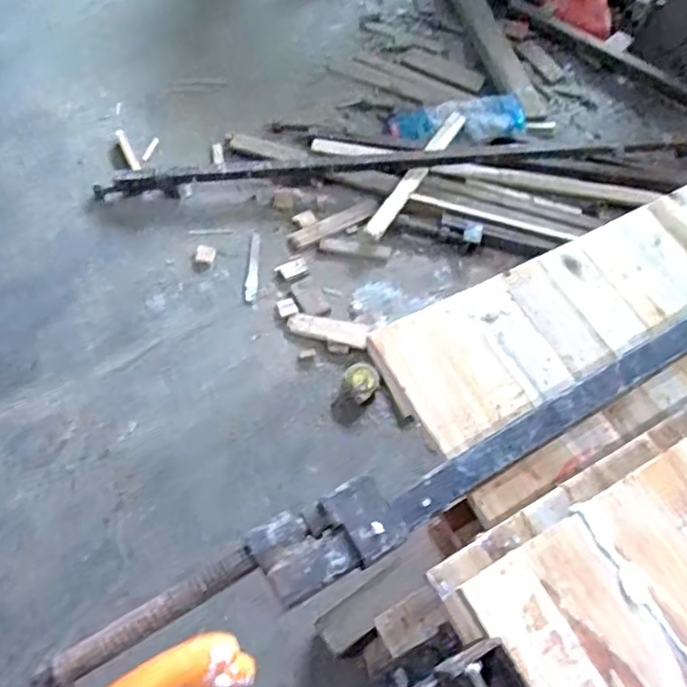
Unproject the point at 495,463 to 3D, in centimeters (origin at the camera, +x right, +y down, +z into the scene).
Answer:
(12.3, 9.7, 51.3)

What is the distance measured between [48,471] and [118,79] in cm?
112.0

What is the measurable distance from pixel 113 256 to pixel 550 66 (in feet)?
4.52

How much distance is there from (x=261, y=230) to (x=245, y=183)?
0.392 ft

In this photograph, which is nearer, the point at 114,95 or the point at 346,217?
the point at 346,217

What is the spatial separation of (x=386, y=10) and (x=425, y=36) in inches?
6.61

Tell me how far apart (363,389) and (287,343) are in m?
0.20

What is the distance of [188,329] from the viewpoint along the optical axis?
1.39 meters

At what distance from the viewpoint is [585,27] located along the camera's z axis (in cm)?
191.8

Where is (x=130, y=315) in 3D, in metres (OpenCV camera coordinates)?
(-0.461, -0.060, 1.375)

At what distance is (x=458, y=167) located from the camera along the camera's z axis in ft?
5.12

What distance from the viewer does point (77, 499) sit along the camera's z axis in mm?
1182

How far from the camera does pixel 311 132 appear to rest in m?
1.62

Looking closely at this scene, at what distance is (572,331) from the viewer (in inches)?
24.56

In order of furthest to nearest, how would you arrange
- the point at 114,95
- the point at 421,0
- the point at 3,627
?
the point at 421,0 > the point at 114,95 > the point at 3,627

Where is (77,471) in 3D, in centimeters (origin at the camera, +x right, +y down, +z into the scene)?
(-50.4, 24.3, 120.5)

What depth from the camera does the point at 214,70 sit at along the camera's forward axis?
1793 millimetres

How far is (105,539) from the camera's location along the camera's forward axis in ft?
3.80

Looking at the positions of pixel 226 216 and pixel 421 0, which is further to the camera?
pixel 421 0

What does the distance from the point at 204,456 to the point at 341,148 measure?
0.82 m

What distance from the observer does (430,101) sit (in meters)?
1.71

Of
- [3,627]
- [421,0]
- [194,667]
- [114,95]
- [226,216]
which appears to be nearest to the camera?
[194,667]

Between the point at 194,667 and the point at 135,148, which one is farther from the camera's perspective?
the point at 135,148
